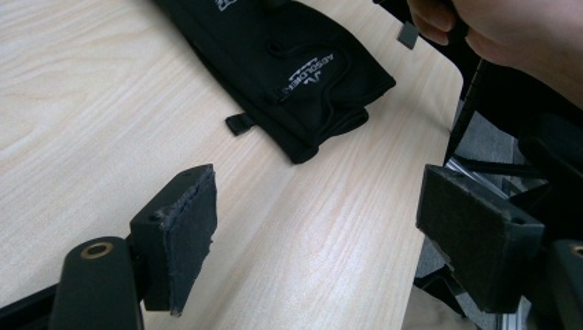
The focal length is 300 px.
Q1. I'm trying to tell which is farther from the camera, pixel (187, 99) or pixel (329, 76).
1. pixel (329, 76)
2. pixel (187, 99)
A1. 1

Q2. Which is more close to camera, pixel (318, 32) or pixel (213, 217)?
1. pixel (213, 217)
2. pixel (318, 32)
A2. 1

Q3. Checking: how far is pixel (329, 76) from pixel (503, 220)?
1. 7cm
2. 30cm
3. 19cm
4. 12cm
A3. 3

Q4. In the actual world, pixel (318, 32) is how far from pixel (213, 217)?
1. 10cm
2. 21cm
A4. 2

Q5. Check whether the distance from the camera to pixel (503, 220) is below 9cm.
1. Yes
2. No
A5. 1

Q6. What depth would a depth sensor at the camera report for pixel (475, 150)?
1. 138cm
2. 64cm
A6. 1

